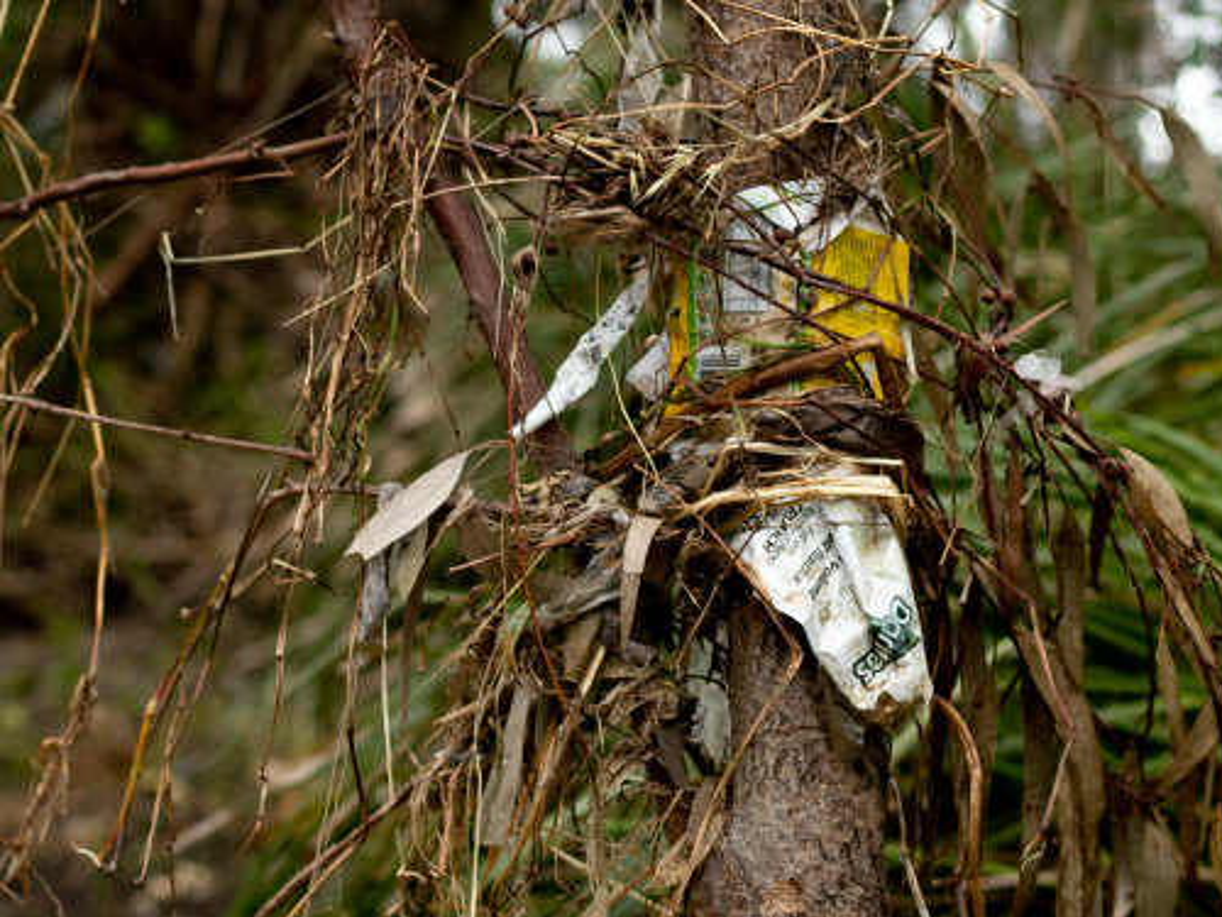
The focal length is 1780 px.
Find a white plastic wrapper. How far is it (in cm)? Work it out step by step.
Position in the image: (846, 597)
Edge pixels: (788, 504), (915, 710)
Size in pixels = sqrt((915 - 788)^2 + (710 - 504)^2) = 242 px
Real size ≈ 12.3 cm
Depth = focal length * real size / size in pixels = 1780 * 12.3 / 242 = 90.5 cm
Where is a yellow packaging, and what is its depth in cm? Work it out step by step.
Position in the image: (768, 328)
Edge pixels: (670, 333), (905, 284)
Size in pixels = sqrt((905 - 670)^2 + (333 - 284)^2) = 240 px
Real size ≈ 12.8 cm
Depth = focal length * real size / size in pixels = 1780 * 12.8 / 240 = 94.9 cm
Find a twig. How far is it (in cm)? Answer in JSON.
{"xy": [316, 866], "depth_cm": 92.3}
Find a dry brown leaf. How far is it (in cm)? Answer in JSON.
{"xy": [1079, 822], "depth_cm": 99.3}
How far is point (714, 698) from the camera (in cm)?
96.1
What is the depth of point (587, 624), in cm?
91.5
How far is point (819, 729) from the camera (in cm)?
92.5
